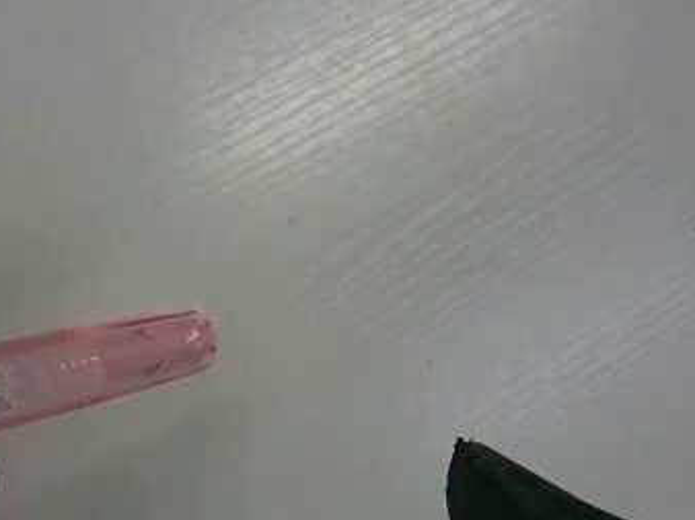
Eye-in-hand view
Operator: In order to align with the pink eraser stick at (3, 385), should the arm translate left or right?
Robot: left
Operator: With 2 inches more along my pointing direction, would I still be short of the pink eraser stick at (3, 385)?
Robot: yes
